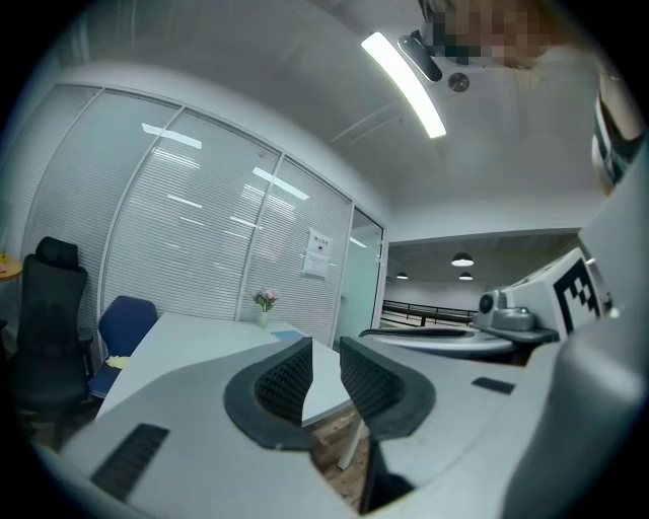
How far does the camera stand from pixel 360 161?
7.244ft

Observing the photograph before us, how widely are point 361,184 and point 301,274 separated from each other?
1675 millimetres

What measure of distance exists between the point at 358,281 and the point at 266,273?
1.315 meters

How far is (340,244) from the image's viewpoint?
1.832 m

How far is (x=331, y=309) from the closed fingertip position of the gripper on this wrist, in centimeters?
166.6

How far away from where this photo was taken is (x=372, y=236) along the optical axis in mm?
2413

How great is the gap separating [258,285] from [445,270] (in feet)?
19.312

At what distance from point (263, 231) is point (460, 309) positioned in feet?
20.156

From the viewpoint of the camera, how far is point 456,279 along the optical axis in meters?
4.325

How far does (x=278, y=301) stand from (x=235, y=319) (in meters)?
0.394

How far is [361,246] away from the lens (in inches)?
86.53

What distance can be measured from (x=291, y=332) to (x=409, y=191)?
3.018 metres

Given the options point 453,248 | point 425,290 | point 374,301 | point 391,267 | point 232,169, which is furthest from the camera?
point 391,267

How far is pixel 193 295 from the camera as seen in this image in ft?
2.868

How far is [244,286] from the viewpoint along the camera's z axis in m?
1.123

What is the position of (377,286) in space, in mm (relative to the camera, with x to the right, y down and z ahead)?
(835, 418, 2375)

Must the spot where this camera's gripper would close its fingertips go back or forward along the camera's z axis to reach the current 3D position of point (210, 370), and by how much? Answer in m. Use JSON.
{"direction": "back", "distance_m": 0.057}

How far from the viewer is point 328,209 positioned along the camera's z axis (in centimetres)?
173.5

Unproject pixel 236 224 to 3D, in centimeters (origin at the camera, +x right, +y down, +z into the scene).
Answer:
(-71.8, -29.1, 110.4)

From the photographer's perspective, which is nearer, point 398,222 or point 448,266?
point 398,222

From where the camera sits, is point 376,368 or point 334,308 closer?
point 376,368

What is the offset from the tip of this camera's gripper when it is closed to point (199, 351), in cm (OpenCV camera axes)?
(-55.9, 34.1, 37.7)

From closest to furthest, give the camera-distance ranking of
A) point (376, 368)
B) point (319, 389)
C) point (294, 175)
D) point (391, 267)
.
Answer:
point (376, 368) → point (319, 389) → point (294, 175) → point (391, 267)

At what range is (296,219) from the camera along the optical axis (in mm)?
1464

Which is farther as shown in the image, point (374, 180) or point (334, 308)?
point (374, 180)

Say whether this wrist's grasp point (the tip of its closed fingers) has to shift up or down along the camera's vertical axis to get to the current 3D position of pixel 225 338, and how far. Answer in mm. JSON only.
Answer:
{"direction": "down", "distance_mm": 381}

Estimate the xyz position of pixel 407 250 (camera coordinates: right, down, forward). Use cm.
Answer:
(283.3, -34.4, 495.4)
